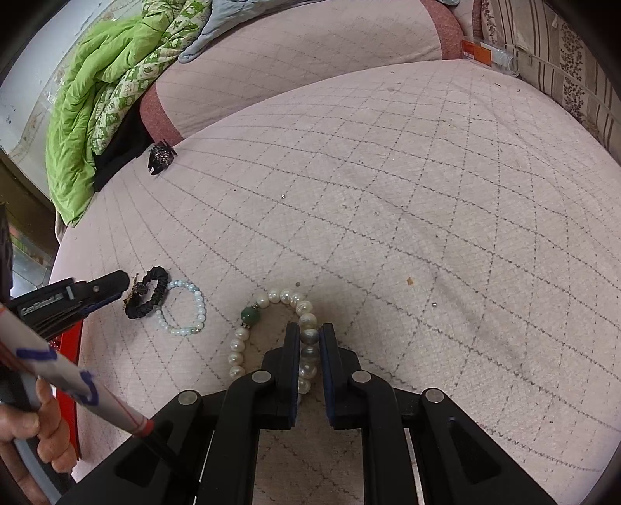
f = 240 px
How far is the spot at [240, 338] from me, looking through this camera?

15.0 cm

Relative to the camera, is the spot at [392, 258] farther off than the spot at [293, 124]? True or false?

false

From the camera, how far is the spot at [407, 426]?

6.3 cm

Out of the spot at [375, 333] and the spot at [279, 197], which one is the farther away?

the spot at [279, 197]

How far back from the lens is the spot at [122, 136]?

41.8 cm

